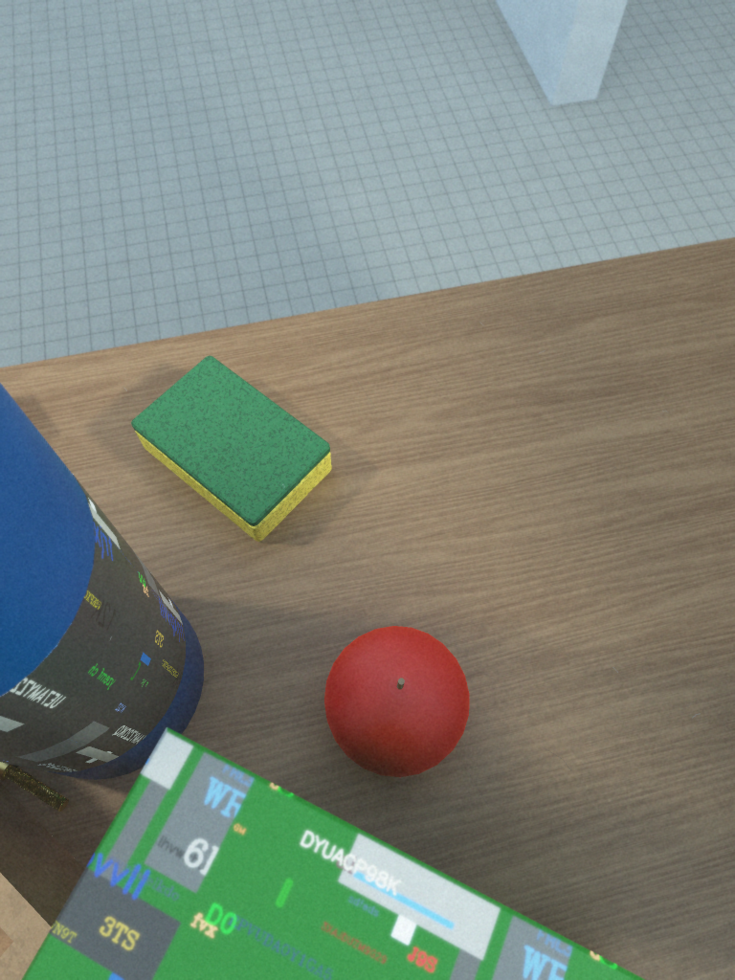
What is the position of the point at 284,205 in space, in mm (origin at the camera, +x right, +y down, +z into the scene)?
(-161, -553, 1373)

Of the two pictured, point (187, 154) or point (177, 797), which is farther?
point (187, 154)

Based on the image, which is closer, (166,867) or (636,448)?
(166,867)

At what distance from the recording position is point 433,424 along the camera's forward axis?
0.399m

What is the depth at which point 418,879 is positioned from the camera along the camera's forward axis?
126 mm

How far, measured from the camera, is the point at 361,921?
0.405 feet

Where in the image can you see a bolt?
(33,786)

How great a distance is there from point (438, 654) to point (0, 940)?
211mm

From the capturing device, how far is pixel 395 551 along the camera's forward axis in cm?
36.4

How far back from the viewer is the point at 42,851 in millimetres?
280

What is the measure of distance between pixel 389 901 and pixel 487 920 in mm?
17

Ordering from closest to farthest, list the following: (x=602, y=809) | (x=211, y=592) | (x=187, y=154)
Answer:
(x=602, y=809) → (x=211, y=592) → (x=187, y=154)

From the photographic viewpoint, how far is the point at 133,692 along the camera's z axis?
24.8 centimetres

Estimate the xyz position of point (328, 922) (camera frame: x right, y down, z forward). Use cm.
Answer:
(-0.7, 7.5, 12.3)

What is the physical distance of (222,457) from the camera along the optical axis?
1.172ft

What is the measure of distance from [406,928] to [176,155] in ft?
5.123

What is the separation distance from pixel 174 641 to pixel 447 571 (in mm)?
142

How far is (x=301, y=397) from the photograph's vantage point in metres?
0.406
